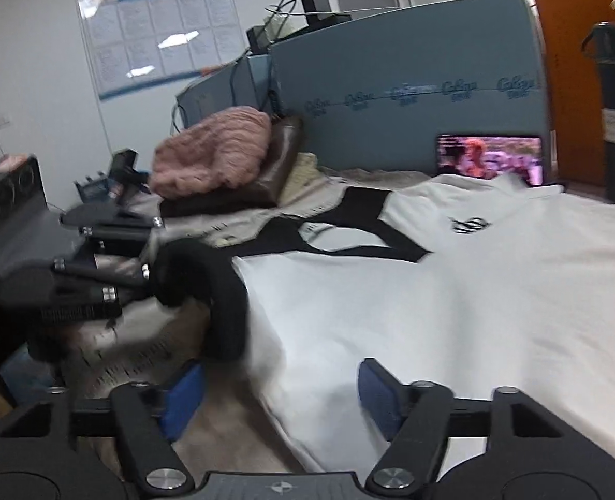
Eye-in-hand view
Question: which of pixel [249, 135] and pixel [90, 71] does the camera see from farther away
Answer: pixel [90, 71]

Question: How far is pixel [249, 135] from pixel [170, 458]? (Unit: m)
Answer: approximately 0.548 m

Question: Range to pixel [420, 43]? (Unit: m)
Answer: approximately 0.502 m

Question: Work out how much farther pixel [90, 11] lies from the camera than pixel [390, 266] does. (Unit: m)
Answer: approximately 1.594 m

